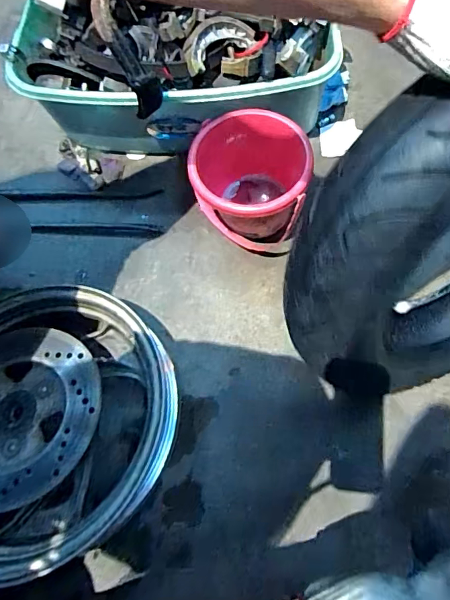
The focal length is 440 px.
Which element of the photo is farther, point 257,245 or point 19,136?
point 19,136

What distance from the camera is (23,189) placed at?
68.8 cm

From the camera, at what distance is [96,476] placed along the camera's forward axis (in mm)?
535

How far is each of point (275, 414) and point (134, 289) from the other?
242mm

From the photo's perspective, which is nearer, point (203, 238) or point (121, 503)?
point (121, 503)

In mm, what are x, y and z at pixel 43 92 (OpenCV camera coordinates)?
(-223, -263, 544)

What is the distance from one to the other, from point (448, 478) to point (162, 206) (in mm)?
506

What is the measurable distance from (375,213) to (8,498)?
416 millimetres

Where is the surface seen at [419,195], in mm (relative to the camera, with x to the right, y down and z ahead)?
(114, -62, 235)

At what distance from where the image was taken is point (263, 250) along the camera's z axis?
613 millimetres

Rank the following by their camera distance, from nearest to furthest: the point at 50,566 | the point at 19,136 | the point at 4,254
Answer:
the point at 50,566 < the point at 4,254 < the point at 19,136

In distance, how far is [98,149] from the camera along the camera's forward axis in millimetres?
681

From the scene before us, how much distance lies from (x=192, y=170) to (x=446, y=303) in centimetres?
35.6

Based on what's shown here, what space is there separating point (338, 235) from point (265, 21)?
1.290 feet

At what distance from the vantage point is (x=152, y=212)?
2.158 ft

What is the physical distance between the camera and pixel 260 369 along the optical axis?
576mm

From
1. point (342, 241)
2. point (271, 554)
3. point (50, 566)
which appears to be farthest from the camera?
point (271, 554)

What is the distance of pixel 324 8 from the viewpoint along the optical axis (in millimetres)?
207

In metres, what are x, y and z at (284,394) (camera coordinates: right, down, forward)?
(0.077, 0.107, 0.564)

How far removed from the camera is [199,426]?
572mm

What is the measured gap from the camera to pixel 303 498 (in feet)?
1.747

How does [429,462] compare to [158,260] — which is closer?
[429,462]

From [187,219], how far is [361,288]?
41.1 centimetres
